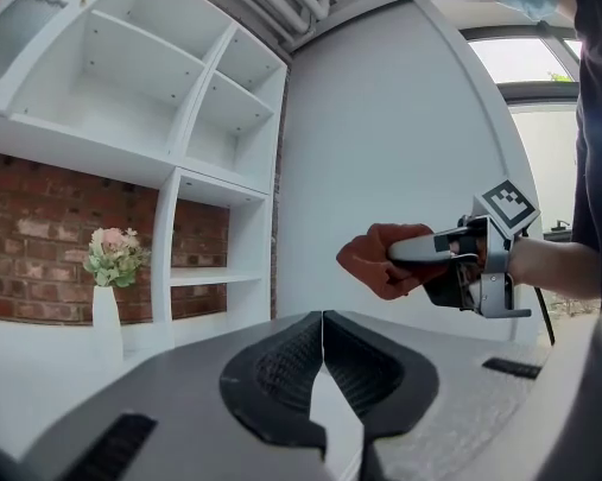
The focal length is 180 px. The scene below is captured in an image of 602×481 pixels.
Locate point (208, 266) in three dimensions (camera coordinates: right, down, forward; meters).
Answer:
(-0.382, 0.111, 0.709)

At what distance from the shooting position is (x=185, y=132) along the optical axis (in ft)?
1.159

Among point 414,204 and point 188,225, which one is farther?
point 188,225

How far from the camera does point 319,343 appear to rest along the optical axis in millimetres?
102

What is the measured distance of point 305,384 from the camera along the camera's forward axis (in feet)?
0.291

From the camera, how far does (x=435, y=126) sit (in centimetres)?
50.2

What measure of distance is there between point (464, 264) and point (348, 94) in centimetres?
100.1

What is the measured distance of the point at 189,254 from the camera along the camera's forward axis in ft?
2.129

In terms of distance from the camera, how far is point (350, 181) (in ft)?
2.410

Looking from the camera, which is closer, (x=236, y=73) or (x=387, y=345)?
(x=387, y=345)

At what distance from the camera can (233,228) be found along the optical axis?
0.668 m

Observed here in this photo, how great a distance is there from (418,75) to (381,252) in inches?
36.51

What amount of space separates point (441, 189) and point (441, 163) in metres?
0.102

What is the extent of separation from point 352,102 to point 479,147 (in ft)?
2.078

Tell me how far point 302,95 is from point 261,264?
111.5cm

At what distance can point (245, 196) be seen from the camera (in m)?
0.537

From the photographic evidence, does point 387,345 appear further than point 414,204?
No

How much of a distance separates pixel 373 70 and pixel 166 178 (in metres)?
1.067

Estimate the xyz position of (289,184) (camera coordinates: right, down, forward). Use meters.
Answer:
(-0.070, -0.312, 0.974)

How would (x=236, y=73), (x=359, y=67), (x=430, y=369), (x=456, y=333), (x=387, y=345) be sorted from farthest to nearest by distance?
(x=359, y=67) > (x=236, y=73) > (x=456, y=333) > (x=387, y=345) > (x=430, y=369)

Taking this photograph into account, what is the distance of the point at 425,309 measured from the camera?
0.527 m

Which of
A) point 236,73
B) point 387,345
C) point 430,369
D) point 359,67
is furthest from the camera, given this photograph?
point 359,67

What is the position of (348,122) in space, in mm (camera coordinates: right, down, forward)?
(225, -576, 750)
